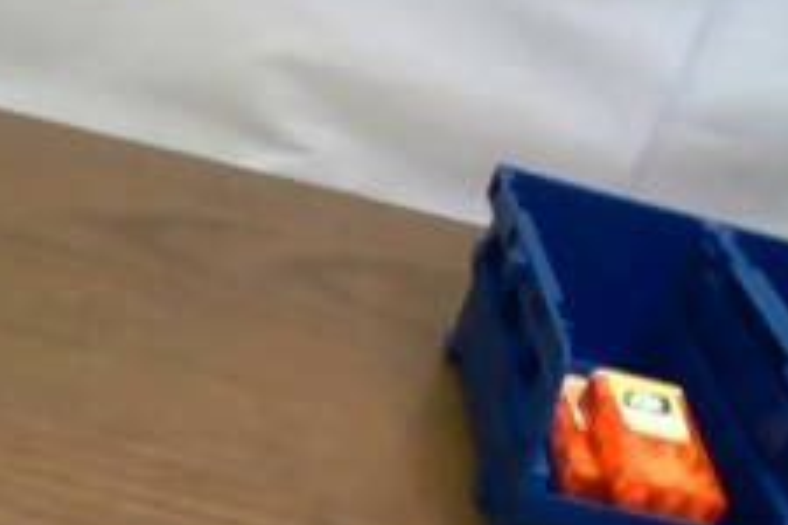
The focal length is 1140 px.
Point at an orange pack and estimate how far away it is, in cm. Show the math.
Location: (656, 467)
Edges: (628, 377), (672, 517)
Apparent size = √((672 − 628)² + (517 − 377)²) = 147 px
Physical size ≈ 5.2 cm
Distance from the camera = focal length × physical size ÷ apparent size = 1140 × 5.2 ÷ 147 = 40.3 cm
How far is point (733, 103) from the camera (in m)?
0.567
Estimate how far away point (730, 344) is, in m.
0.428
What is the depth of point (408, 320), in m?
0.515
